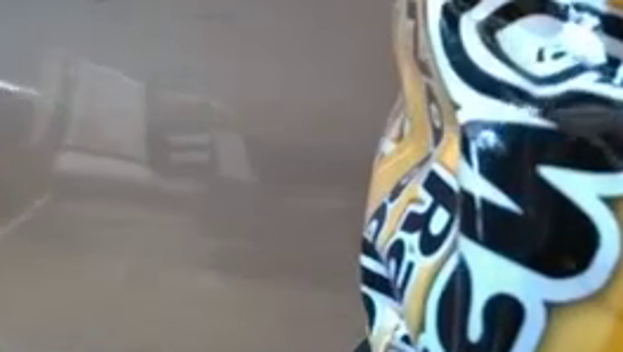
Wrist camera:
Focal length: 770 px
depth at point <36, 350>	0.195 meters
straight-line distance point <161, 157> to point <494, 116>	0.129 meters
point <279, 206> minus point <584, 150> depth	0.128 meters
closer to camera (point <161, 157> vs point <593, 305>)	point <593, 305>
point <553, 46> distance from viewpoint	0.064 meters
